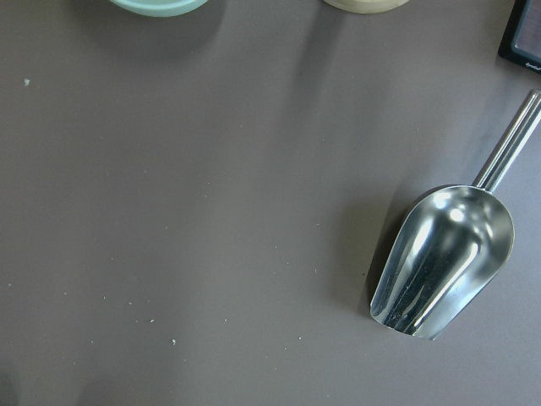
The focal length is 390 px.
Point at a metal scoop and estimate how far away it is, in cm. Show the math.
Location: (453, 243)
Edge pixels: (439, 187), (508, 254)
Size in pixels = √((508 - 439)² + (254 - 187)²) = 96 px
True size ≈ 8.4 cm
Depth = focal length × true size / size in pixels = 390 × 8.4 / 96 = 34.1 cm
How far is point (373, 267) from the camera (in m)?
0.369
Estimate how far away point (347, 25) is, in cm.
35.9
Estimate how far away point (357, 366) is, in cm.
36.9
